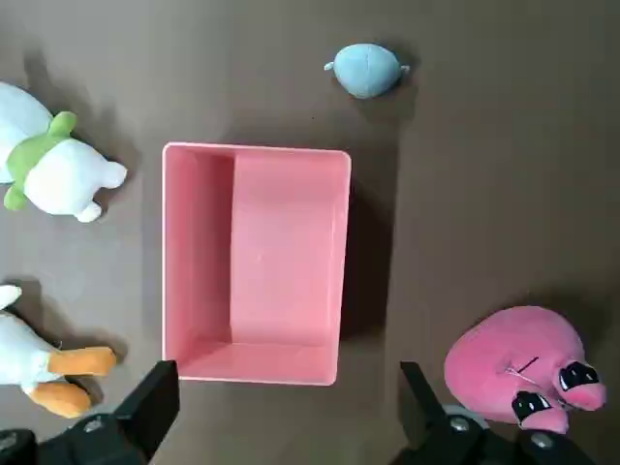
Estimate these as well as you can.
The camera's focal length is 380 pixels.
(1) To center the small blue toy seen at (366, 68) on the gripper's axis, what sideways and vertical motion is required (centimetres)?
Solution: right by 8.1 / up by 23.4
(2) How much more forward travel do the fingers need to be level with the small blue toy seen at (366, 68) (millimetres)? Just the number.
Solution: 371
